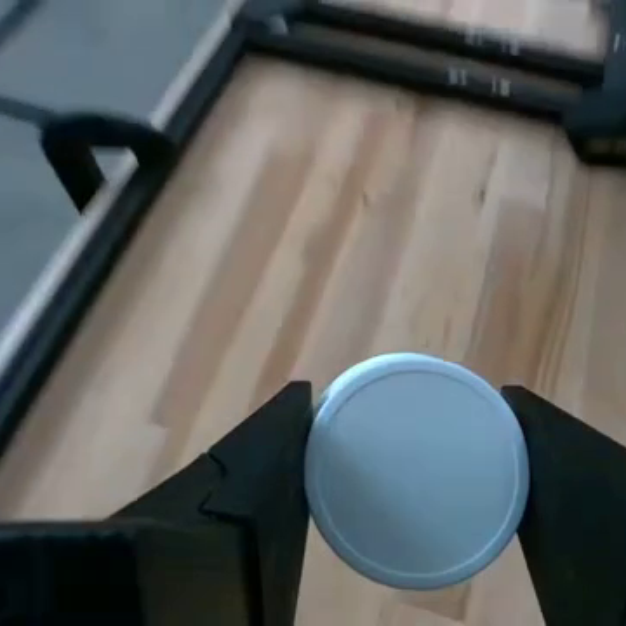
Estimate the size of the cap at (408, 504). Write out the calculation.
Real size ≈ 3.5 cm
Endpoints: (388, 585), (444, 362)
Size in the image = √((444 - 388)² + (585 - 362)²) = 230 px
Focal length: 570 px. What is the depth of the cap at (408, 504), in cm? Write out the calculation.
Distance = focal length × real size / size in the image = 570 × 3.5 / 230 = 8.7 cm
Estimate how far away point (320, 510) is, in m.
0.09
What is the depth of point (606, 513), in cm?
6.8
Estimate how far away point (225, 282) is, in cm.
38.8
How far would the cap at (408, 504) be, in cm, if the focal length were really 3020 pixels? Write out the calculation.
Distance = focal length × real size / size in the image = 3020 × 3.5 / 230 = 46.0 cm
